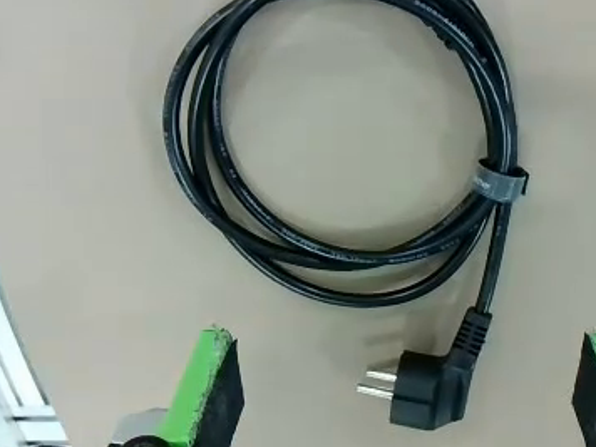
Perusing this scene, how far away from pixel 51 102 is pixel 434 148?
17.0 centimetres

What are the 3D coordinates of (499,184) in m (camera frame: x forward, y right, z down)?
(0.237, 0.082, -0.015)

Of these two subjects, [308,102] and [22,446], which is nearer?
[308,102]

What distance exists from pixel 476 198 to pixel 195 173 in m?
0.119

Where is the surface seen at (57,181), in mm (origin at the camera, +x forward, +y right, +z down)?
(265, -111, -18)

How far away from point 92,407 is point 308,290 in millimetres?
145

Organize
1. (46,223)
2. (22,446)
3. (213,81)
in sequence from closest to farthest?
1. (213,81)
2. (46,223)
3. (22,446)

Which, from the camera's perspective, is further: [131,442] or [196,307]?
[196,307]

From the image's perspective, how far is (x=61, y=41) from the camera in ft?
0.789

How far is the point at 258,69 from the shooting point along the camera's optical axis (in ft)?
0.799

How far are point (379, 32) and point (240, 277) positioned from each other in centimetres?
12.6

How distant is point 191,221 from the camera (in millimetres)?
270

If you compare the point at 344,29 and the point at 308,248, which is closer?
the point at 344,29

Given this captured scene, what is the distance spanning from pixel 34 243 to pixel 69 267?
0.82 inches

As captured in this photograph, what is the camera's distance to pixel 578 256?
0.272 m

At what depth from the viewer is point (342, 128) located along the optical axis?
0.252m

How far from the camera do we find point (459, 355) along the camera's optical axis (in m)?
0.264

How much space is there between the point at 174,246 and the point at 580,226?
7.49 inches

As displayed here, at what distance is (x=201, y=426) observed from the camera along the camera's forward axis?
112 mm

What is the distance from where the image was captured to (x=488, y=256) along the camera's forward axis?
26.1cm

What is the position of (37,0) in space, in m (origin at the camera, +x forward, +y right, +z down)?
(0.234, -0.115, -0.093)

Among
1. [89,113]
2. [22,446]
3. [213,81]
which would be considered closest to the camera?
[213,81]

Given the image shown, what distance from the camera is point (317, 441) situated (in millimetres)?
318
